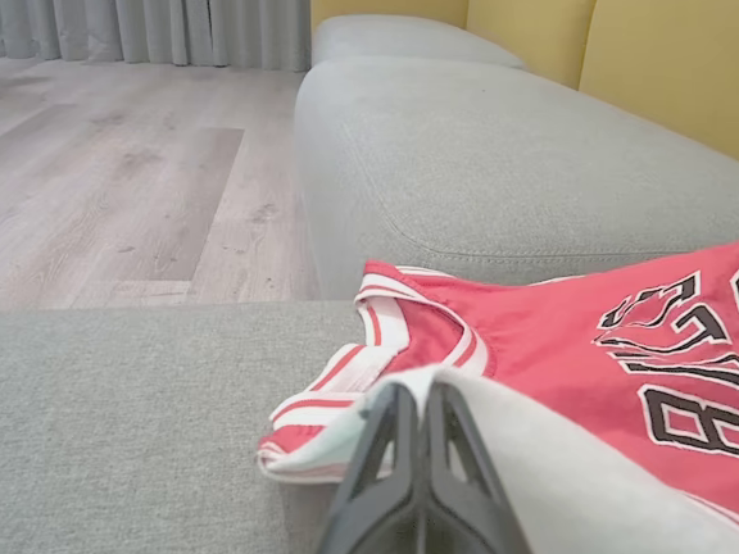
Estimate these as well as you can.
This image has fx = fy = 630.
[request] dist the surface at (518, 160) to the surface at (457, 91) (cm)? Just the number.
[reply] 37.8
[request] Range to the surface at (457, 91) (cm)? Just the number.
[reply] 102.8
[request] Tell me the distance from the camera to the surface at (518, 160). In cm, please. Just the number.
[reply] 69.0
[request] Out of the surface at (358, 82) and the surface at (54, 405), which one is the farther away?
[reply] surface at (358, 82)
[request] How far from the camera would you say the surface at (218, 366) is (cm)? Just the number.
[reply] 29.1
